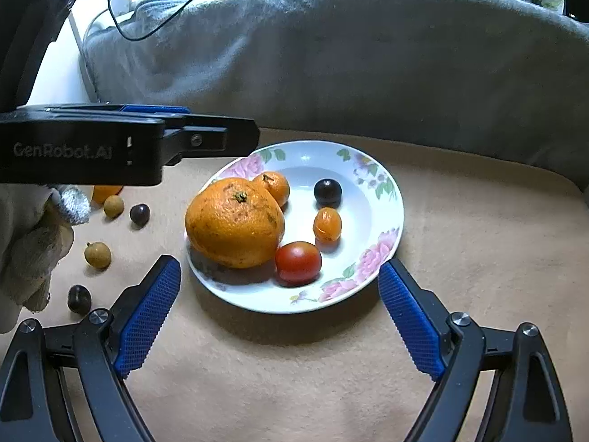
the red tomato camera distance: 182 millimeters
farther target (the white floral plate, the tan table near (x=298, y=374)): the white floral plate
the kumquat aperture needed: 22 millimeters
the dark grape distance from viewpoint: 237 millimeters
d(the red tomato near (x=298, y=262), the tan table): 77 millimeters
